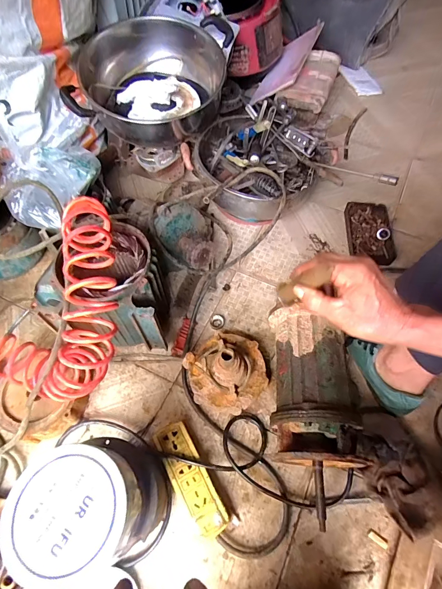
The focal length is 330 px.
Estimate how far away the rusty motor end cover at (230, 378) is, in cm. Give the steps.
Edges: (182, 366), (266, 366)
True span ≈ 15.6 cm
Apparent span = 266 − 182 = 84 px
Distance from the camera = focal length × true span ÷ apparent span = 330 × 15.6 ÷ 84 = 61.3 cm
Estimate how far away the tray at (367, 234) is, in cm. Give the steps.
Edges: (380, 203), (380, 266)
True span ≈ 15.3 cm
Apparent span = 266 − 203 = 63 px
Distance from the camera = focal length × true span ÷ apparent span = 330 × 15.3 ÷ 63 = 80.1 cm
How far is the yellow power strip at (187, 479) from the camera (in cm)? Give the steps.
Edges: (165, 427), (217, 535)
True span ≈ 20.4 cm
Apparent span = √((217 − 165)² + (535 − 427)²) = 120 px
Distance from the camera = focal length × true span ÷ apparent span = 330 × 20.4 ÷ 120 = 56.1 cm
